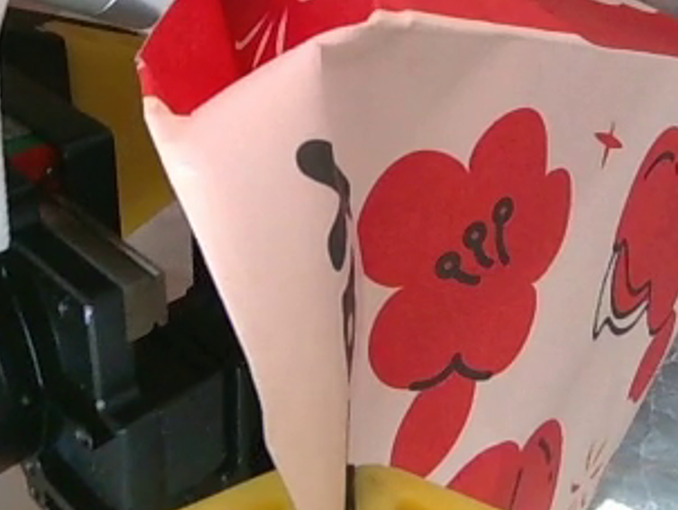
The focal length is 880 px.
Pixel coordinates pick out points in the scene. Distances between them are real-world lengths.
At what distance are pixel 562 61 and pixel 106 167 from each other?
71mm

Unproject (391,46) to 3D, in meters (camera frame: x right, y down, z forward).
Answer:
(0.006, -0.024, 0.097)

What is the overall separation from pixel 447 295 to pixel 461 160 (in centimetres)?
2.1

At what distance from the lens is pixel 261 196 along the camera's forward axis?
0.275 ft

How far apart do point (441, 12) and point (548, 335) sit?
0.247 ft

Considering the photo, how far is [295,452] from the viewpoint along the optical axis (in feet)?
0.26

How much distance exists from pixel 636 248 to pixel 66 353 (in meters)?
0.12

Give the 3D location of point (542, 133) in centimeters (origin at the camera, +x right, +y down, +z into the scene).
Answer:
(3.1, -1.9, 13.2)

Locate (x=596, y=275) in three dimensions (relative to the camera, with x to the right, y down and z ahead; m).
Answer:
(0.050, 0.004, 0.171)

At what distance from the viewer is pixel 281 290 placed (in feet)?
0.28

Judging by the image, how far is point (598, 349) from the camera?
0.19 metres

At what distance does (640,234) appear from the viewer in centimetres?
18.6

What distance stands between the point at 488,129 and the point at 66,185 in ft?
0.21

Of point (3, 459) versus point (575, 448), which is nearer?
point (3, 459)

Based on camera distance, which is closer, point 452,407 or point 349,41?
point 349,41

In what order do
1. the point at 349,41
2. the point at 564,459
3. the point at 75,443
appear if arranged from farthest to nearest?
the point at 564,459 → the point at 75,443 → the point at 349,41

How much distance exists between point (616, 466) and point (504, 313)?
0.20m

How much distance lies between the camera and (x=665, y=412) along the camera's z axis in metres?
0.31

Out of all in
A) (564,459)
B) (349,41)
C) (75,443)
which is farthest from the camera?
(564,459)

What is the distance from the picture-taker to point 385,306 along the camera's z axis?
0.377 ft

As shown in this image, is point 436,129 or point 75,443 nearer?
point 436,129

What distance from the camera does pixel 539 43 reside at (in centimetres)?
12.3

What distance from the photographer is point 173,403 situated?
0.12m
